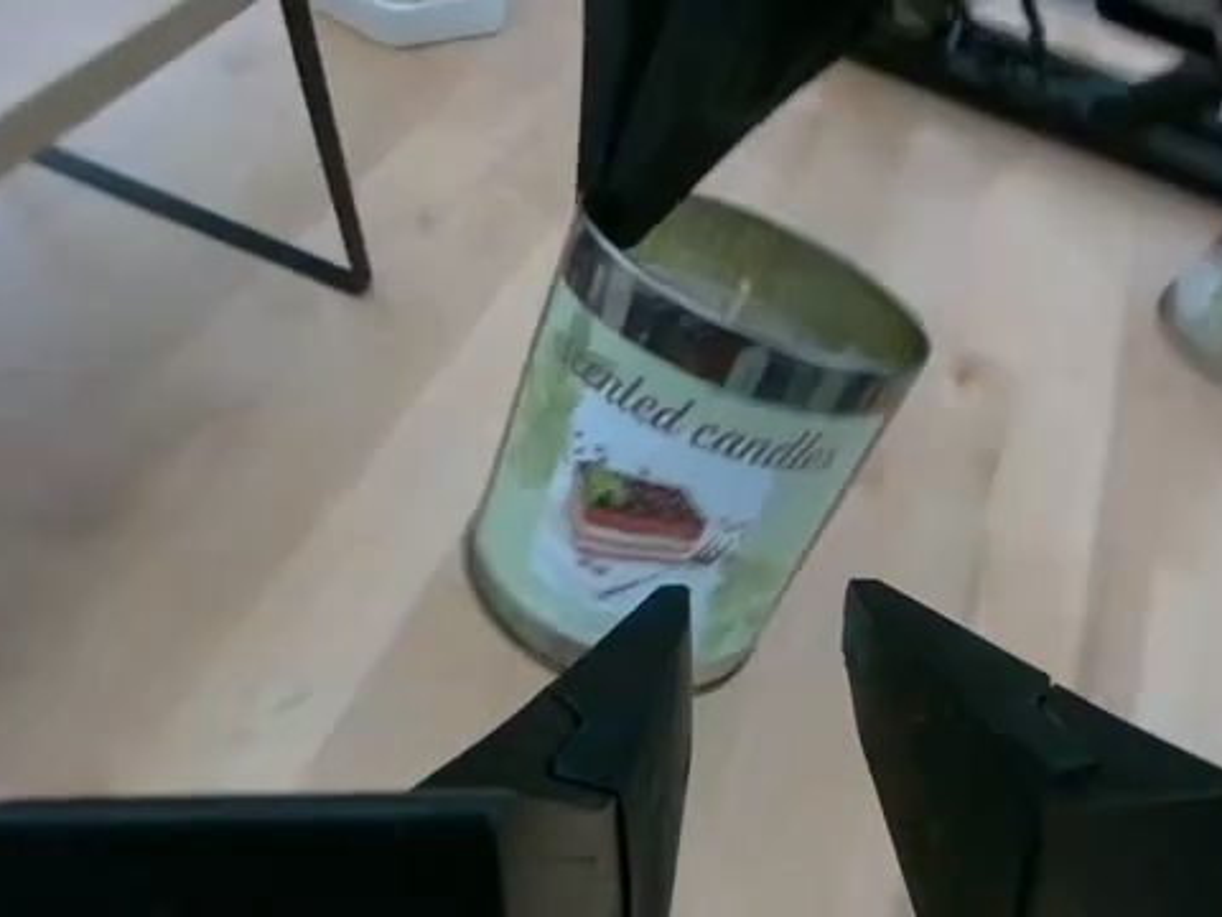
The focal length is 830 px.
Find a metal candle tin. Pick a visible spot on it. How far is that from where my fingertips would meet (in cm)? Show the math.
Where the fingertips would meet: at (762, 612), depth ≈ 11.0 cm
Metal candle tin: at (726, 357), depth ≈ 13.6 cm
Ahead = object depth - fingertip depth = 13.6 - 11.0 = 2.6 cm
Right of the fingertips ≈ -0.3 cm
Down from the fingertips ≈ -3.7 cm
Total distance = sqrt(ahead^2 + right^2 + down^2) = sqrt(2.6^2 + (-0.3)^2 + (-3.7)^2) = 4.5 cm
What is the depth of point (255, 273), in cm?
35.7
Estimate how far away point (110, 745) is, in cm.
24.9
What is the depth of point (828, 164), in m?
0.47
